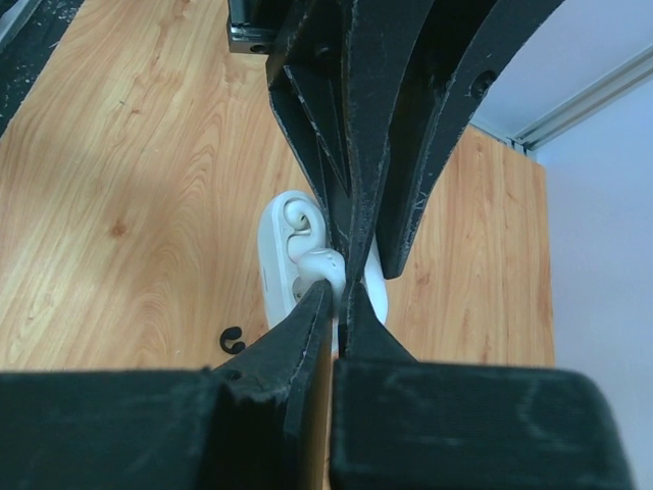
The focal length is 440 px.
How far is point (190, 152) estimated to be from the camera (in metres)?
0.475

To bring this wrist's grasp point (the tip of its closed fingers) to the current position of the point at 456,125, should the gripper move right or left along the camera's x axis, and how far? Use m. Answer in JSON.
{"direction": "right", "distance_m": 0.038}

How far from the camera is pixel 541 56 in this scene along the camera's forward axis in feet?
2.127

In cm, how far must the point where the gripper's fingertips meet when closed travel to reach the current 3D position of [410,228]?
3.6

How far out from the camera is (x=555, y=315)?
63.9cm

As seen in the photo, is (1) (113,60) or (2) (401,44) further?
(1) (113,60)

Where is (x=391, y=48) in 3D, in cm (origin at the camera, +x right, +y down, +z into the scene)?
(1.6, -4.8, 10.6)

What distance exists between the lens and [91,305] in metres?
0.389

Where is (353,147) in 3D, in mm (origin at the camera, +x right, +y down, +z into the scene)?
(8, -28, 126)

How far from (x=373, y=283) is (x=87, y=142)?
38.4 cm

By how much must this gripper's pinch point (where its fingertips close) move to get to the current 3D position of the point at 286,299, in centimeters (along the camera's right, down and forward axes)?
(-1.7, 0.3, 1.6)

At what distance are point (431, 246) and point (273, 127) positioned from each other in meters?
0.254

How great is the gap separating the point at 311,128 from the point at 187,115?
368mm

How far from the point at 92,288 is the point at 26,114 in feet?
0.576

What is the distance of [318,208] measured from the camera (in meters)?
0.173

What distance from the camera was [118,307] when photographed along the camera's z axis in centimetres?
39.8

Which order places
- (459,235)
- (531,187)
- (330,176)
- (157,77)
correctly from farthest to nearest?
(531,187), (459,235), (157,77), (330,176)

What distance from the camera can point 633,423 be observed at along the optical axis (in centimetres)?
49.6

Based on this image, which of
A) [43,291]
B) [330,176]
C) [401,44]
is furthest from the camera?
[43,291]

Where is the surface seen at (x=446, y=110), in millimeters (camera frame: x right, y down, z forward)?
(35, -39, 126)

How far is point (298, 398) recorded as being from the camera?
0.208 ft

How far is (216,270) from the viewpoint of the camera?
1.464 feet

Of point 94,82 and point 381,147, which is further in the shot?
point 94,82

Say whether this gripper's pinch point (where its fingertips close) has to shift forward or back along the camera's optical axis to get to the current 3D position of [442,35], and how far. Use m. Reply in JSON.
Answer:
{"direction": "back", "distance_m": 0.031}

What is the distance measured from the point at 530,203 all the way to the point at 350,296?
0.669m

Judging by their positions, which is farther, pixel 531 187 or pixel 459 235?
pixel 531 187

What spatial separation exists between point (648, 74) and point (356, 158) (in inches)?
27.69
